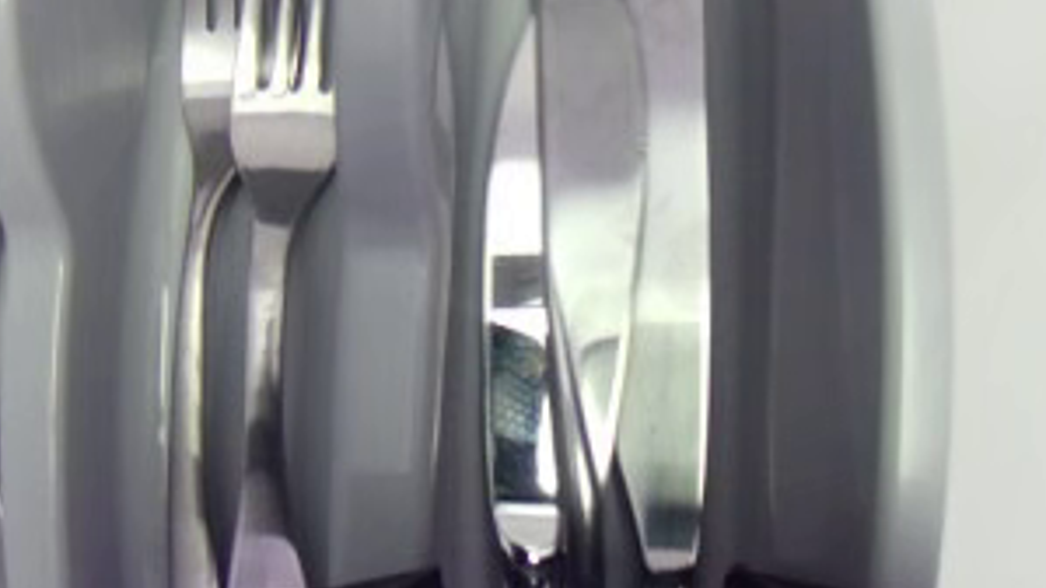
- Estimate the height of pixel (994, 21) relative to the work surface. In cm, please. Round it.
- 0 centimetres
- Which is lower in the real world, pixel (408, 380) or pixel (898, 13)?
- pixel (408, 380)
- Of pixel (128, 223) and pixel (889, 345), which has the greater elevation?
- pixel (889, 345)
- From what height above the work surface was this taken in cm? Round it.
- 14 centimetres
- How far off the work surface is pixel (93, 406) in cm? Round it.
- 2 centimetres
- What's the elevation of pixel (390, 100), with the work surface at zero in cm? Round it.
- 4 centimetres
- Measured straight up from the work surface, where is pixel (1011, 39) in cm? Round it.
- 0 centimetres
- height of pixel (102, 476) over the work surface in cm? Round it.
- 2 centimetres
